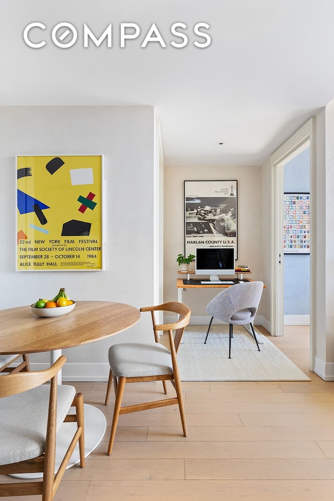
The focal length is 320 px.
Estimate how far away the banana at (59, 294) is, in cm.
209.8
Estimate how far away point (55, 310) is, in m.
1.953
